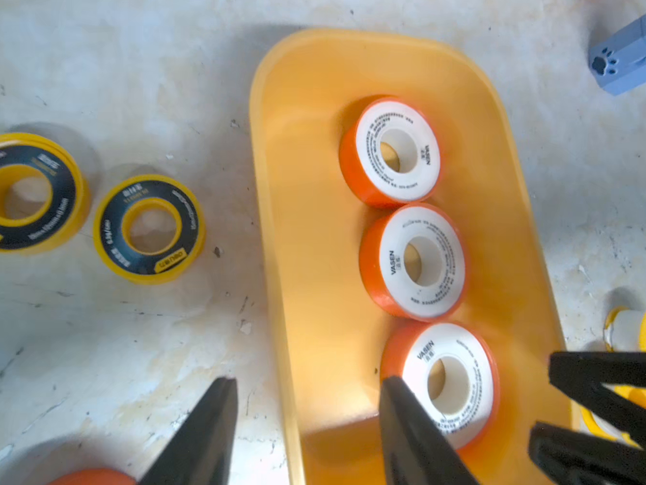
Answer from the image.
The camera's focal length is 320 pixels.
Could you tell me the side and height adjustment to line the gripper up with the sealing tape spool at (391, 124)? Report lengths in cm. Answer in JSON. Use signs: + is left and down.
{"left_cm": -5.1, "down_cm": -3.6}
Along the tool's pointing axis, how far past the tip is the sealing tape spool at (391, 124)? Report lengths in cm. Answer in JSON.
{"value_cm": 15.9}
